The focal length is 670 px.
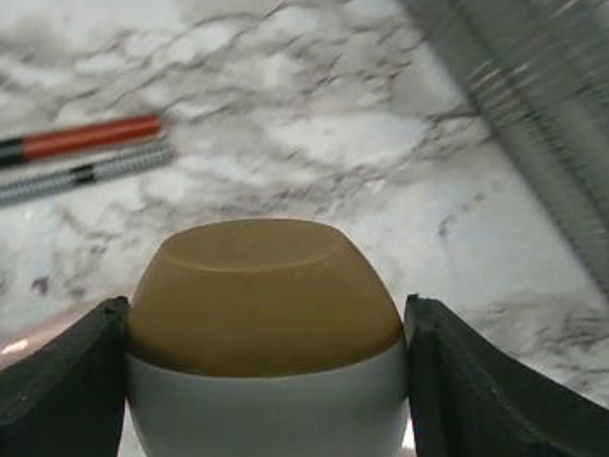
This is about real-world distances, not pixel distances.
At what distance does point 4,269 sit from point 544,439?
0.979ft

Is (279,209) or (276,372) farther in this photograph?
(279,209)

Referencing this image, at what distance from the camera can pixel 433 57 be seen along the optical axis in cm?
32.7

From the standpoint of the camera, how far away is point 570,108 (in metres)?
0.24

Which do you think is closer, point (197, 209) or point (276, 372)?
point (276, 372)

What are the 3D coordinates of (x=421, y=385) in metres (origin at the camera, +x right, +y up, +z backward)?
(0.024, -0.033, -0.138)

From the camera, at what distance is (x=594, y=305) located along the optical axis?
0.33m

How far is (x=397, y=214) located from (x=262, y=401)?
21.6 cm

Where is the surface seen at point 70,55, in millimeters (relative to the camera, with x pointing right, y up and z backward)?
(-112, 83, -321)

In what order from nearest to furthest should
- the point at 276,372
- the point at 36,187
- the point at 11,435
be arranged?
the point at 11,435, the point at 276,372, the point at 36,187

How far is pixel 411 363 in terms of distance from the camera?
14.2 cm

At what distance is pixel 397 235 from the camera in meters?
0.33

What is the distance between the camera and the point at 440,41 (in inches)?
12.24

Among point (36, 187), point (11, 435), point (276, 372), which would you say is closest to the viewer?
point (11, 435)

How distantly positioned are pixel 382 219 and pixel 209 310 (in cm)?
21.1

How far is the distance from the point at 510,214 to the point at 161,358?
0.24m

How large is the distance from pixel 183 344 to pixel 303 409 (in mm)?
25

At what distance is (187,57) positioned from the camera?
323 mm

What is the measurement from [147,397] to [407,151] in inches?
8.80

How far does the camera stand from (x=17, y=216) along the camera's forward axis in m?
0.32

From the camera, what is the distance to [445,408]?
11.9 centimetres

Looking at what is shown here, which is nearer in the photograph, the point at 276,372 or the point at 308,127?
the point at 276,372

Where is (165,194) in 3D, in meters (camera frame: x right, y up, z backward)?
(-0.067, 0.016, -0.322)
